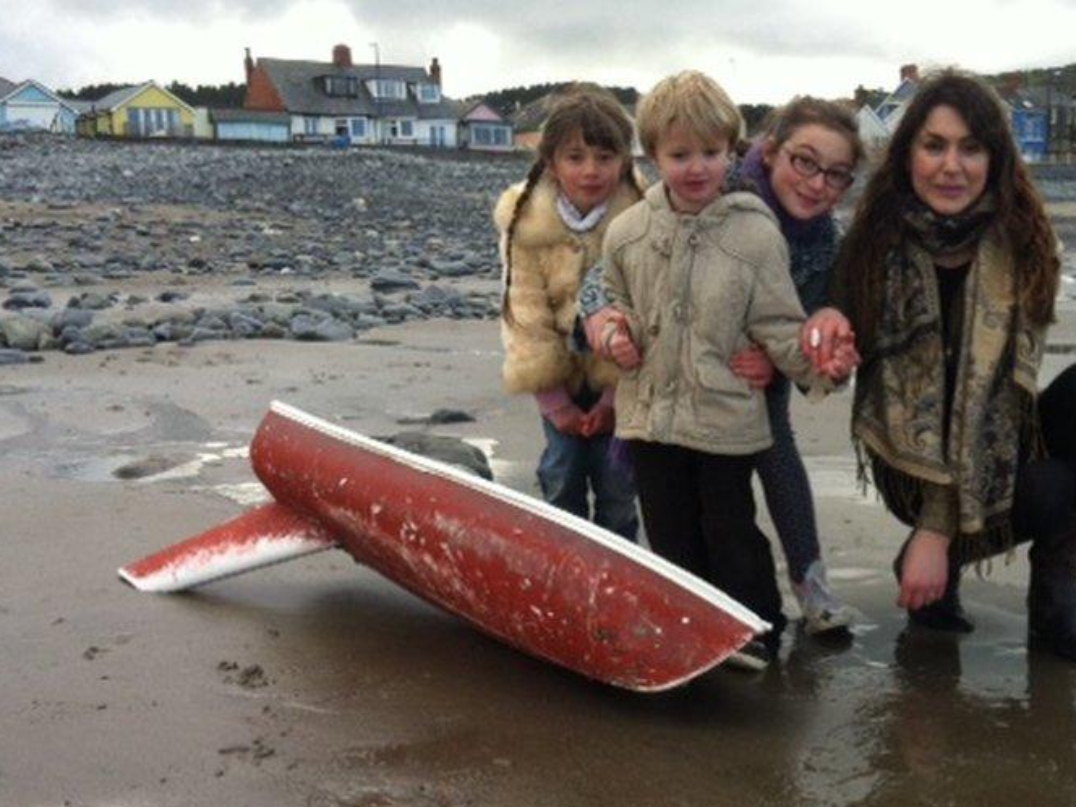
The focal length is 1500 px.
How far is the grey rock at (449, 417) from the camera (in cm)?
658.6
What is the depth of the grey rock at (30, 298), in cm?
1096.1
